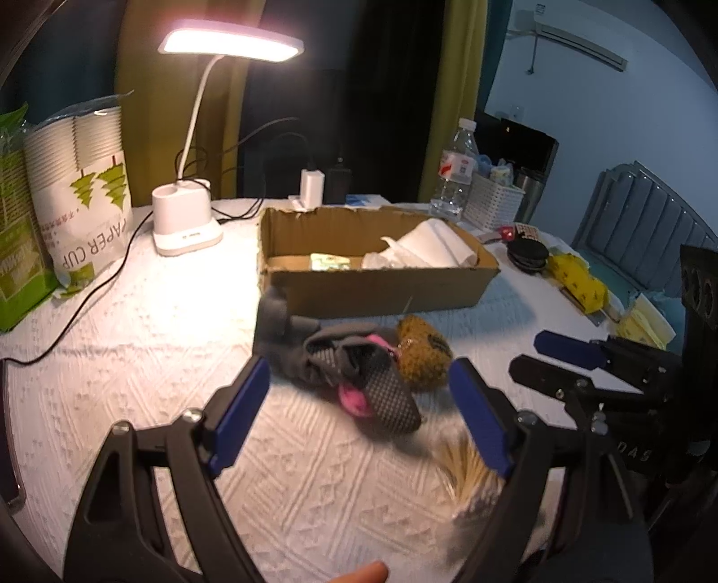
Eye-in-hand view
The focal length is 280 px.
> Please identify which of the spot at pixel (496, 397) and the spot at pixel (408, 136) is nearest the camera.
the spot at pixel (496, 397)
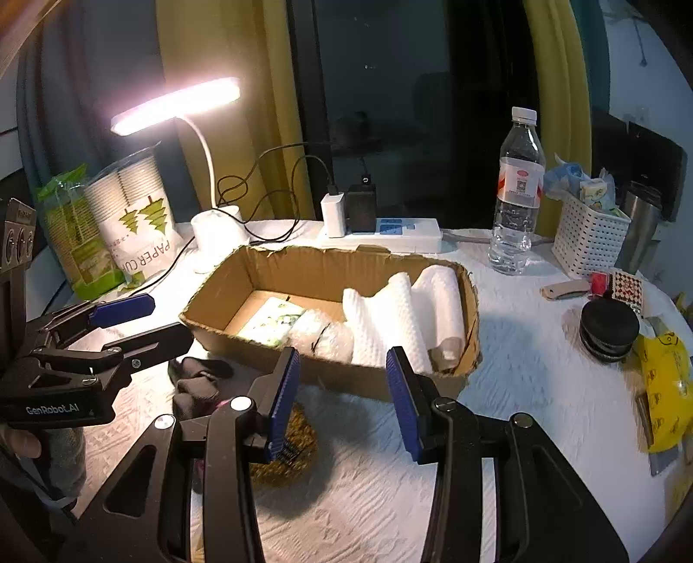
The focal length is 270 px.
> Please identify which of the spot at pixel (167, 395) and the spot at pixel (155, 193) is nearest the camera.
the spot at pixel (167, 395)
